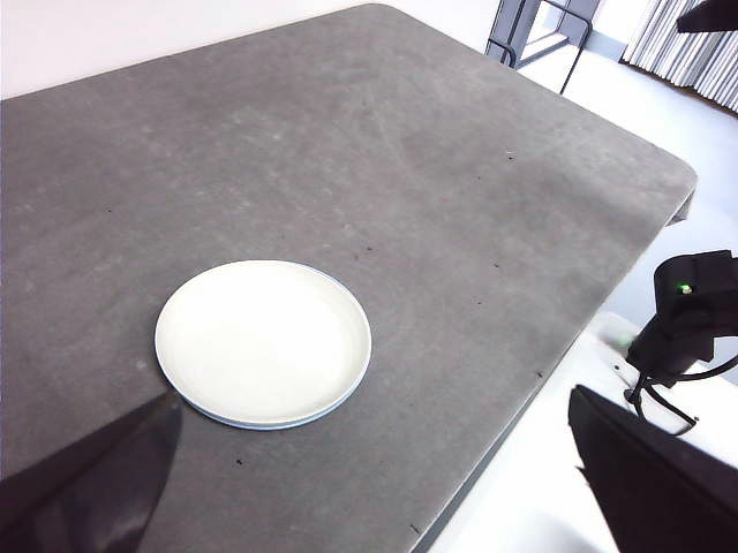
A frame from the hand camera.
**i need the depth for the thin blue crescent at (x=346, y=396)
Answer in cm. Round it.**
The camera is 51 centimetres from the thin blue crescent at (x=346, y=396).

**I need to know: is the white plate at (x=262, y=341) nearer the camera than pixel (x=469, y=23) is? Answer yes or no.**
Yes.

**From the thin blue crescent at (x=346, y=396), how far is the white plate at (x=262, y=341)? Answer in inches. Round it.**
About 4 inches apart.

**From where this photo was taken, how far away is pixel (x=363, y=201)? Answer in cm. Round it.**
Around 72 centimetres.

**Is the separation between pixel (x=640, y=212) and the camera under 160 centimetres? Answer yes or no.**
Yes.

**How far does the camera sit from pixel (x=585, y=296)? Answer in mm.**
Maybe 666 millimetres.

